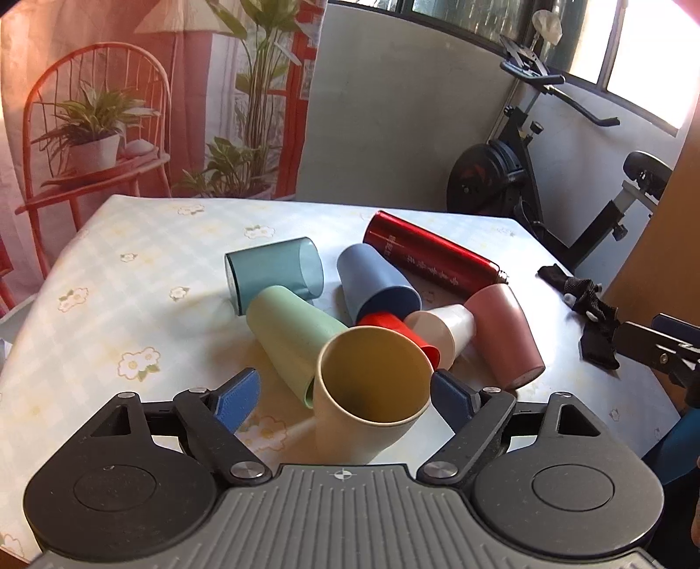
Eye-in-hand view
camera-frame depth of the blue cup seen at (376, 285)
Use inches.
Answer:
12.2 inches
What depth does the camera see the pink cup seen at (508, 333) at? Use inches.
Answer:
12.3 inches
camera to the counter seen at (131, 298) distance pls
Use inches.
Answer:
12.7 inches
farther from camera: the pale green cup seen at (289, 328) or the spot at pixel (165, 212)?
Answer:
The spot at pixel (165, 212)
